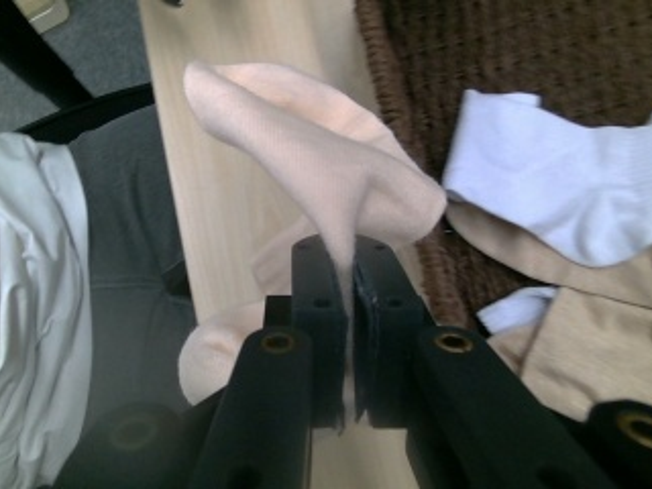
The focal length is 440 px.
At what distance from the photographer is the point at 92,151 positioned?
439mm

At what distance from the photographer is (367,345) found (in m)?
0.083

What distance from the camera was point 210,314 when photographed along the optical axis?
32.3 cm

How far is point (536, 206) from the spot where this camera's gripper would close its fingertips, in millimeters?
201

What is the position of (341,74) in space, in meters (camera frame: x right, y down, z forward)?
(0.011, -0.126, 0.330)

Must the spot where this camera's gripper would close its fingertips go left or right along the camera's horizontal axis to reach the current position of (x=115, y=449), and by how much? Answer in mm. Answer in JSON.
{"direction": "left", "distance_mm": 27}

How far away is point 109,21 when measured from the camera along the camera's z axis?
1175 mm

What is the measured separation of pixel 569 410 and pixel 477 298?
0.254 feet

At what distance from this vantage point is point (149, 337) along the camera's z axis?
1.360 feet

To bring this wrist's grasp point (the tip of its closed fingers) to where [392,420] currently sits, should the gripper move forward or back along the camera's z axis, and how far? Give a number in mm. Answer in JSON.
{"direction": "back", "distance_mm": 30}

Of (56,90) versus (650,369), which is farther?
(56,90)

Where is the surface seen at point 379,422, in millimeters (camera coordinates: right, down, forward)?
(10, 33, 83)

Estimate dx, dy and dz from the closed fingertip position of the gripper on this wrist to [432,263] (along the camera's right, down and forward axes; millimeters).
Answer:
(44, 2, 82)

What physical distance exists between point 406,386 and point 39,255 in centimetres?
37.8

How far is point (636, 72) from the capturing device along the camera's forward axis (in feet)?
0.960

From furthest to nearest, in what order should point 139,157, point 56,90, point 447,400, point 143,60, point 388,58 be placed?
1. point 143,60
2. point 56,90
3. point 139,157
4. point 388,58
5. point 447,400

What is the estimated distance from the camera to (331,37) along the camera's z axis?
0.335 m

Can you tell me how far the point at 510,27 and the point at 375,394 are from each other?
31.0 centimetres

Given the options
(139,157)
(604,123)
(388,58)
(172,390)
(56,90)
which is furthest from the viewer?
(56,90)

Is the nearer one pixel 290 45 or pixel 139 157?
pixel 290 45

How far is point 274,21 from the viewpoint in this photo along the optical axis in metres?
0.346

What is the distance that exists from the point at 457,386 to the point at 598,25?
0.330 metres

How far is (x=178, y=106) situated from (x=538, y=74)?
265mm

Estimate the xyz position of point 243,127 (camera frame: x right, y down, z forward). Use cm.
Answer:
(-2.0, -2.9, 10.8)

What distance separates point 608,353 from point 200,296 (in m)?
0.261

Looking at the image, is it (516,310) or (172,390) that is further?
(172,390)

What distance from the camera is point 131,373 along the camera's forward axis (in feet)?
1.319
